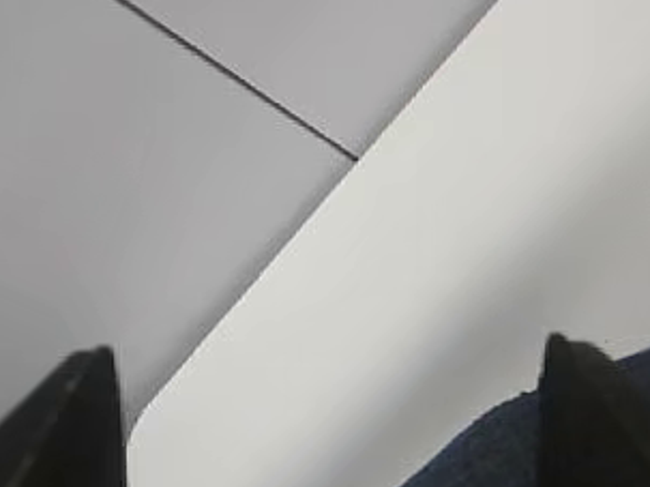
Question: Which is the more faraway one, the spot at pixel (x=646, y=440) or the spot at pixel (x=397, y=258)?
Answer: the spot at pixel (x=397, y=258)

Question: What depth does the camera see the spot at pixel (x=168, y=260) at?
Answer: 0.790 m

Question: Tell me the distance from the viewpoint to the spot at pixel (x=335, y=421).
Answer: 0.626 m

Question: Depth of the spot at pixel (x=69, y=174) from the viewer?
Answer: 0.736 m

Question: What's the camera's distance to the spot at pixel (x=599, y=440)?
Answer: 0.096 m

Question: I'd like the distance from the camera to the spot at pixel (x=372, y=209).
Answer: 0.721 m

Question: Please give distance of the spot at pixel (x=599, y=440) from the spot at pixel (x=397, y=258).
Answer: 0.567 m

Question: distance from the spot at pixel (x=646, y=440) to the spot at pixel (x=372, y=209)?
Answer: 0.627 m

